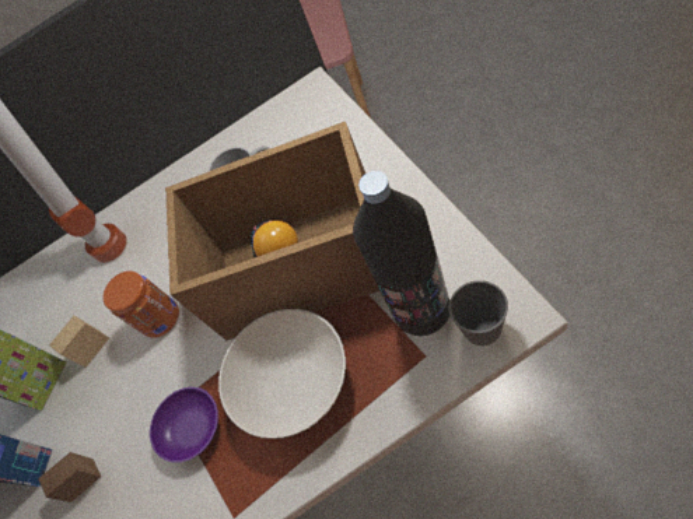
distance camera to the block seen at (69, 477) (centimetres) ... 80.3
the bowl seen at (184, 424) distance from lens (centimetres) ... 85.0
the point at (420, 494) camera depth (centimetres) ... 153.2
the jar seen at (140, 304) camera depth (centimetres) ... 87.7
distance from camera to the point at (331, 263) (centimetres) ... 78.8
depth to the box seen at (79, 342) (centimetres) ... 93.2
